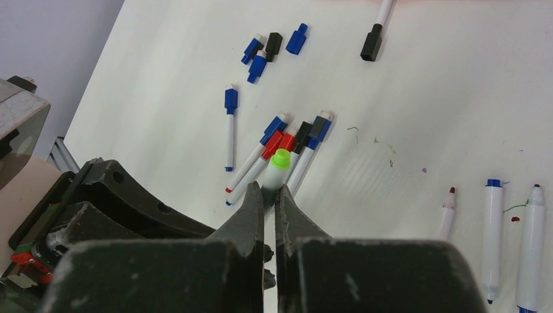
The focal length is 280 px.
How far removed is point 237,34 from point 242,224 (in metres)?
0.351

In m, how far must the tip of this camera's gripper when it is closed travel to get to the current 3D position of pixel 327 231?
0.138

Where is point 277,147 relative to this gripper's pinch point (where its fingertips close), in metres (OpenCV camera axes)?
(0.004, -0.027, 0.157)

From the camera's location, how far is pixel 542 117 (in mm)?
199

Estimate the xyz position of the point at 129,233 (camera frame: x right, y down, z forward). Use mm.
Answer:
(-73, 38, 140)

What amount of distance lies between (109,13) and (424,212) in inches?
28.20

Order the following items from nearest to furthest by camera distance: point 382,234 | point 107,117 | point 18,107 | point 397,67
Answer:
point 18,107 < point 382,234 < point 397,67 < point 107,117

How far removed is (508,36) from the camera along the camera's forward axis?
0.719 feet

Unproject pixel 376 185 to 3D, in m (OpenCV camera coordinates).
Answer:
(0.090, 0.025, 0.250)

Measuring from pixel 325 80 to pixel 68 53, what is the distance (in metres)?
0.594

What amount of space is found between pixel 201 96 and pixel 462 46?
309mm

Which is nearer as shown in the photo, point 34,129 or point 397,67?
point 34,129

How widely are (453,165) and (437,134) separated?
2.9 cm

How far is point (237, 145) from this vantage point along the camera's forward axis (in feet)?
1.133

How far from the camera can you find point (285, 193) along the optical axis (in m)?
0.124

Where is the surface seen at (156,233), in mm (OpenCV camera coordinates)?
(-68, 44, 163)

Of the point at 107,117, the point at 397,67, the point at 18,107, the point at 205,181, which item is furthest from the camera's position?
the point at 107,117

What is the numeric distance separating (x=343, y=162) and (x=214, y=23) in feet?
0.959

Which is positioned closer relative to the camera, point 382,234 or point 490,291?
point 490,291

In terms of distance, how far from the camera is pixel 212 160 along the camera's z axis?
1.189ft

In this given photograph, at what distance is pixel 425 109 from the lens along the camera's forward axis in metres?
0.241

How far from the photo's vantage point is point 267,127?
326mm

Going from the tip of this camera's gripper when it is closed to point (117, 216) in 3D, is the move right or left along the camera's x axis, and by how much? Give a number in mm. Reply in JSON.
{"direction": "left", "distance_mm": 85}

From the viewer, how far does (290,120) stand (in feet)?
1.023

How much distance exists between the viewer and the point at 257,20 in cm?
36.7

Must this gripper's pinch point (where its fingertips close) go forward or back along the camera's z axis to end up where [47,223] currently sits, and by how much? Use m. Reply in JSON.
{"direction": "back", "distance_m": 0.031}

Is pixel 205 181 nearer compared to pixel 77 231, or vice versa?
pixel 77 231
